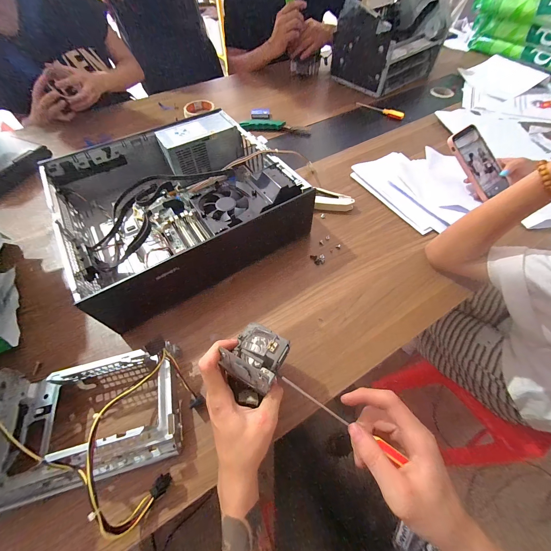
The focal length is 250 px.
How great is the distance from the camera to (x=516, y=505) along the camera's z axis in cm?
82.5

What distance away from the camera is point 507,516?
81.5cm

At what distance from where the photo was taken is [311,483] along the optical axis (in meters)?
0.43

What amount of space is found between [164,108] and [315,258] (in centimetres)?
73.3

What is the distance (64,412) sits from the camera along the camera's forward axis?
0.30 meters

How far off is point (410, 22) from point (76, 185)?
1180 millimetres

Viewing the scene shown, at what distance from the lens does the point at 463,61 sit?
108.7cm

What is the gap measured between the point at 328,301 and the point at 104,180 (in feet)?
1.71

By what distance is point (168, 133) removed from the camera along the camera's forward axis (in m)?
0.51

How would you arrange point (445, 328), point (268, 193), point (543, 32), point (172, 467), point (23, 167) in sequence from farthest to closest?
point (543, 32) → point (445, 328) → point (23, 167) → point (268, 193) → point (172, 467)

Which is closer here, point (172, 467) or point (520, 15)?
point (172, 467)

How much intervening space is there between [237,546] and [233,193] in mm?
454

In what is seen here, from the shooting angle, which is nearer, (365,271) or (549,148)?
(365,271)

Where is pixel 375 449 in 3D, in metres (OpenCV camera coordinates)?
(0.091, 0.158, 0.227)

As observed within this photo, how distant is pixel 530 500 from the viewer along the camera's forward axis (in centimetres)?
83.9

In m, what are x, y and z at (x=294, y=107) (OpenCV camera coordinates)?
(0.071, -0.621, 0.923)

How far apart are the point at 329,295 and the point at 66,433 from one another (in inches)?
15.36

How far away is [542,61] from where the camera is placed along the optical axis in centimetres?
91.4

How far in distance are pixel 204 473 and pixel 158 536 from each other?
92.1 centimetres

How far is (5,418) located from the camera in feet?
0.93

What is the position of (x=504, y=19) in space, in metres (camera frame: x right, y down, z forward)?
(0.856, -0.957, 0.932)

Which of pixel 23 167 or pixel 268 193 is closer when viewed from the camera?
pixel 268 193

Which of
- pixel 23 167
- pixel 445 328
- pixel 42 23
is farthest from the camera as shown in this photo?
pixel 42 23
